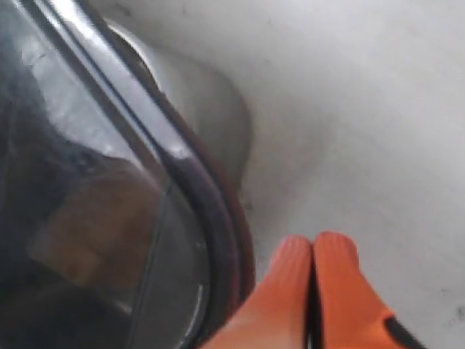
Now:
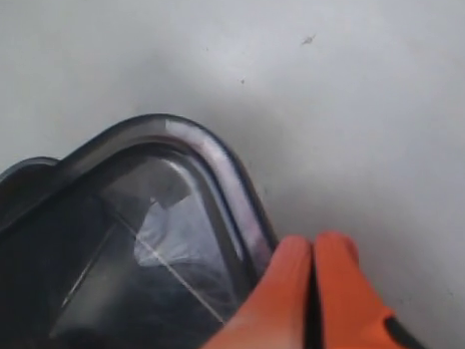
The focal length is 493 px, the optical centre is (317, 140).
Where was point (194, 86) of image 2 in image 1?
out of view
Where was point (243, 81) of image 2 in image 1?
out of view
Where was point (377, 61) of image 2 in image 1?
out of view
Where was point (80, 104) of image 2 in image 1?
out of view
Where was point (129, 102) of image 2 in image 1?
out of view
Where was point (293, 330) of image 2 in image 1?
on the gripper
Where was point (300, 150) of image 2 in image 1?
out of view
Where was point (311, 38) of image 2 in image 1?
out of view
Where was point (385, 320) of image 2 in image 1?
on the gripper
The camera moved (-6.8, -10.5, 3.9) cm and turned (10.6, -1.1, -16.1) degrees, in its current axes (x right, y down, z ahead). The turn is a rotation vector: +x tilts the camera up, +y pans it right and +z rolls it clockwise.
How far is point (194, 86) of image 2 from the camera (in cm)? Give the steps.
Match in image 1: out of view, so can't triangulate
Depth ~ 25.0 cm
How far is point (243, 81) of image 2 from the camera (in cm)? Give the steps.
Match in image 1: out of view, so can't triangulate
Depth ~ 23.8 cm
